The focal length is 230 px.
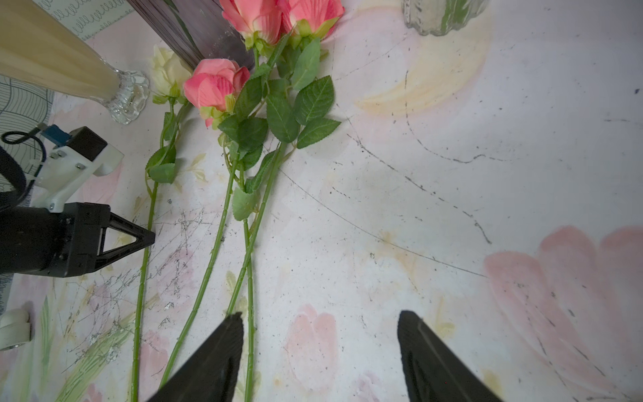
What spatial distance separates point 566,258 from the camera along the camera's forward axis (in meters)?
0.158

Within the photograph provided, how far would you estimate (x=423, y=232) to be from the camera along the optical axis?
0.636ft

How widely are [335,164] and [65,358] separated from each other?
49.3 cm

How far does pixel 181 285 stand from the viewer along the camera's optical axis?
0.934ft

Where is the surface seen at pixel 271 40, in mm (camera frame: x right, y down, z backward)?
(-52, -163, -252)

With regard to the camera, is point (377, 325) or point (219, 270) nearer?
point (377, 325)

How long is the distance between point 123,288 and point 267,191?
27.2cm

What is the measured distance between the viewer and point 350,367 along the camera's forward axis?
0.644 ft

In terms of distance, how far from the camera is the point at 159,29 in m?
0.239

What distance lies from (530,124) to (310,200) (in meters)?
0.197

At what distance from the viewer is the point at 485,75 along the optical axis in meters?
0.198

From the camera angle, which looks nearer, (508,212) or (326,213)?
(508,212)

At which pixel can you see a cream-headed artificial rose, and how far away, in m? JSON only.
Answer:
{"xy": [167, 72], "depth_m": 0.287}

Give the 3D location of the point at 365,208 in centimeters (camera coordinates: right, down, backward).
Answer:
(4.5, 1.1, -21.7)

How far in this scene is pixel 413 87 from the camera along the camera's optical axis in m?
0.220

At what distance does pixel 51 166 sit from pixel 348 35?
1.135 feet

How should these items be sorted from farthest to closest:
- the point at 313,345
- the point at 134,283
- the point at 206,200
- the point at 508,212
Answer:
the point at 134,283
the point at 206,200
the point at 313,345
the point at 508,212

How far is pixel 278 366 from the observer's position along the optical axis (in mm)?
220
